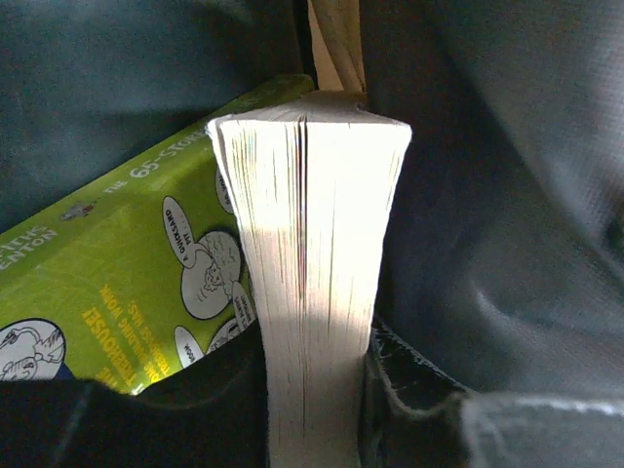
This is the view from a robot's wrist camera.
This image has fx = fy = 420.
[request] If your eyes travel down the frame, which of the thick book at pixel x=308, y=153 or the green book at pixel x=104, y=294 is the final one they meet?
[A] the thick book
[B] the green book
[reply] B
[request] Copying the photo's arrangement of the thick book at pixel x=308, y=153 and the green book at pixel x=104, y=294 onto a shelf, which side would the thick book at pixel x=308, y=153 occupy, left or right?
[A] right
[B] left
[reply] A
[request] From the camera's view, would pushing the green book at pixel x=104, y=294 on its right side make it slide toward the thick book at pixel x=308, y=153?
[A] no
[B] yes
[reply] A
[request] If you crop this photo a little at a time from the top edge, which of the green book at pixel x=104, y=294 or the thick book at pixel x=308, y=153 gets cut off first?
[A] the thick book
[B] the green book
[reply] A
